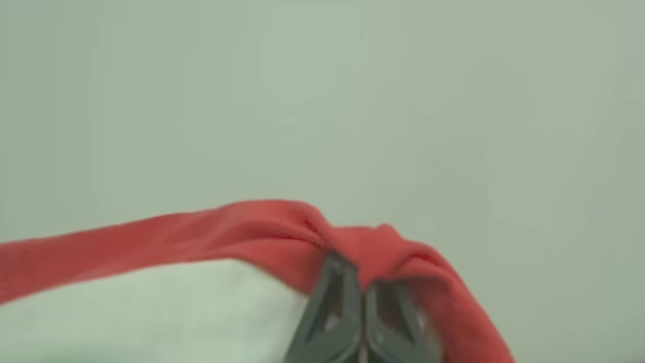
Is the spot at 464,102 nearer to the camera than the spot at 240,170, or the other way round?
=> The spot at 240,170.
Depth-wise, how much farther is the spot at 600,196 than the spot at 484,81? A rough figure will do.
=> 12 centimetres.
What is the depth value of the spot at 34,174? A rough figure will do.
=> 48 centimetres.
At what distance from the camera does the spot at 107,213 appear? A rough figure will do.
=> 51 centimetres.
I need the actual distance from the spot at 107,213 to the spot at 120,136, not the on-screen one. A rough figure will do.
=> 8 centimetres.
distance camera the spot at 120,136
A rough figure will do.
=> 51 centimetres.
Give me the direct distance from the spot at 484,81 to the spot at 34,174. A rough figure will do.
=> 53 centimetres.
